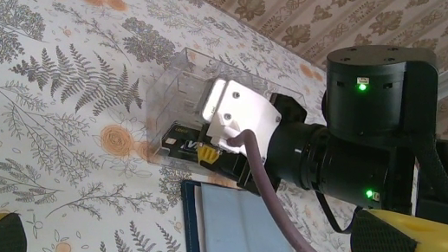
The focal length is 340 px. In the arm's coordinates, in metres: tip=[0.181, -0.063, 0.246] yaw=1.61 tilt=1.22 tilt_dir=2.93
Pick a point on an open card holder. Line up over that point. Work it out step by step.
Open card holder: at (234, 229)
Where the gripper would land: below the picture
Error right in the picture: about 0.214 m
Error up in the picture: about 0.105 m
Picture right, in the arm's axes = (cos(yaw), sin(yaw)) = (cos(1.61), sin(1.61)) = (-0.039, 0.999)
Picture up, in the arm's axes = (-sin(yaw), cos(yaw)) = (-0.999, -0.039)
Move = error right * picture right + error up * picture up = 0.214 * (-0.039, 0.999) + 0.105 * (-0.999, -0.039) = (-0.113, 0.210) m
New position = tip + move = (0.181, -0.063) + (-0.113, 0.210) = (0.068, 0.147) m
Length of the move = sqrt((-0.113)^2 + 0.210^2) = 0.238 m
Lined up before the move (within 0.02 m)? 0.238 >= 0.02, so no
